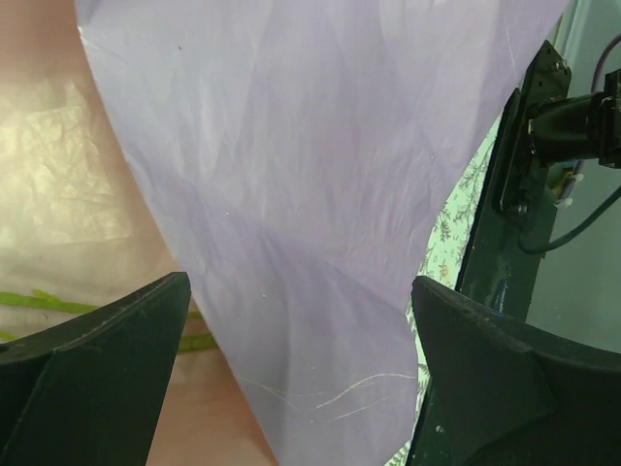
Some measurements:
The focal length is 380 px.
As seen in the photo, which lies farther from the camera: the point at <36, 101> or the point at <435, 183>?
the point at <435, 183>
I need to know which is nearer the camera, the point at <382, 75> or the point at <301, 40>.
the point at <301, 40>
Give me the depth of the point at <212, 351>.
approx. 235 mm
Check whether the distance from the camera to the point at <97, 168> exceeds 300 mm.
no
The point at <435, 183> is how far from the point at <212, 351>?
approx. 229 mm
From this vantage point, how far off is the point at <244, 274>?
approx. 239 mm
